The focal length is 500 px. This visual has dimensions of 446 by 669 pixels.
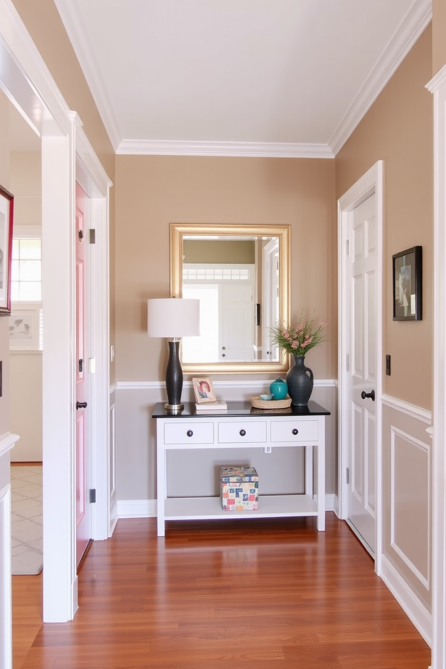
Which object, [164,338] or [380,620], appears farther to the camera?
[164,338]

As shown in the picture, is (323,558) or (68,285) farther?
(323,558)

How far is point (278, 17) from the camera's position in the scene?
215 centimetres

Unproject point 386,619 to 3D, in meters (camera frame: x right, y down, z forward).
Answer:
(0.76, 1.32, 2.31)

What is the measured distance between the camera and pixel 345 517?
3.47 meters

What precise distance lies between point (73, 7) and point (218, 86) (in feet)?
2.98

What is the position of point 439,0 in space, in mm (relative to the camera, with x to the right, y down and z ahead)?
(722, -1115, 1663)

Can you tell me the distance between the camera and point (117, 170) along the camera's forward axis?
11.6 feet

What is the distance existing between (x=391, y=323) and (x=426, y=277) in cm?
45

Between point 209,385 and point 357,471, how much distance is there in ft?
3.69

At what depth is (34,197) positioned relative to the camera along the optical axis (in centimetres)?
468

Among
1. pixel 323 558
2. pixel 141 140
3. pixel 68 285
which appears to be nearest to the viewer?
pixel 68 285

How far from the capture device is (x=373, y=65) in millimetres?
2564

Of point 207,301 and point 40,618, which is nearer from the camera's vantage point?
point 40,618

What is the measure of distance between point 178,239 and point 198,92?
1.05 metres

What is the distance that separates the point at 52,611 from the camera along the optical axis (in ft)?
7.47

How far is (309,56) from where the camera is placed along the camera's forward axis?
2.47 m

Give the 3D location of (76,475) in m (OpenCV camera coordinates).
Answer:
(-0.81, 0.78, 2.73)

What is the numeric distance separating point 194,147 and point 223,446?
2087mm

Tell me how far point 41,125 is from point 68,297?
72 centimetres

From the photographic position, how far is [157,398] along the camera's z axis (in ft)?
11.7

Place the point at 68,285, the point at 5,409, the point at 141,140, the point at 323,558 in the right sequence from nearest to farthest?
the point at 5,409, the point at 68,285, the point at 323,558, the point at 141,140

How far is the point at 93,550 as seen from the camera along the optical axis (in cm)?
302
